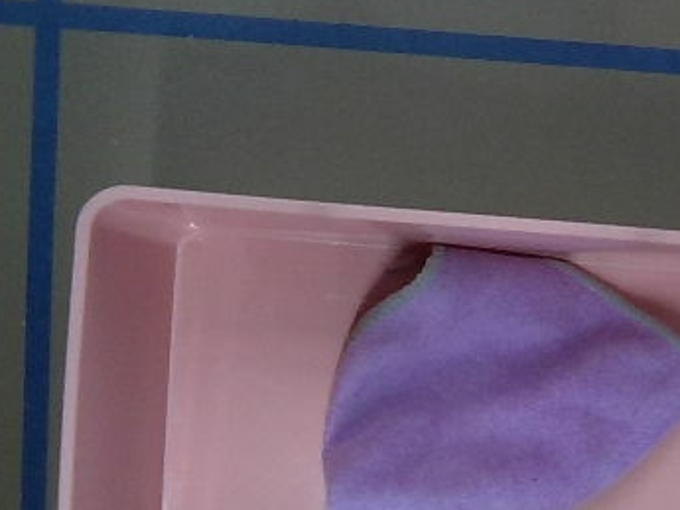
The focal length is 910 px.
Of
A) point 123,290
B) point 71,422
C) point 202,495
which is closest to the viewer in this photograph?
point 71,422

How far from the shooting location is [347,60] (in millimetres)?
383

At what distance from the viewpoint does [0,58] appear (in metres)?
0.386

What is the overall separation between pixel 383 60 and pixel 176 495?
20.0 centimetres

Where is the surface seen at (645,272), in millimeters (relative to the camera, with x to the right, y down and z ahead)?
(129, 7, 376)

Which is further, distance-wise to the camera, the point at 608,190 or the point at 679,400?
the point at 608,190

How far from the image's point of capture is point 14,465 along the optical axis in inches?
15.23

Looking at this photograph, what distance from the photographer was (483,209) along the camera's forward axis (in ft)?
1.254

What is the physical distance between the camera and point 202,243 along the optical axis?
38.0 centimetres

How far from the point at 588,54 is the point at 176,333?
0.679ft

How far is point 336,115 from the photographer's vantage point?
1.258 ft

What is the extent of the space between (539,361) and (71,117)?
0.213 metres

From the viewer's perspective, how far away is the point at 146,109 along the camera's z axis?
38.5 centimetres

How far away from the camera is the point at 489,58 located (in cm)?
38.2

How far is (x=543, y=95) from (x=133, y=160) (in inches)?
6.76

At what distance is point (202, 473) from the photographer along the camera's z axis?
38.0cm

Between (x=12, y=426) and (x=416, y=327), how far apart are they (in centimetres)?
17.3

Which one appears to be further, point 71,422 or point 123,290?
point 123,290

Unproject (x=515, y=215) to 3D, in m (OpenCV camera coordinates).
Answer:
(0.074, -0.017, 0.382)

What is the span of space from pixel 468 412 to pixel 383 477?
42mm

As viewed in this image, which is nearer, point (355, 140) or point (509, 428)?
point (509, 428)

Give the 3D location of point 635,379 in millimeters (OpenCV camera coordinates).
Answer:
(117, 49, 352)

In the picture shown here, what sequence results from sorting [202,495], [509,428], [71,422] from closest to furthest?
[71,422] → [509,428] → [202,495]
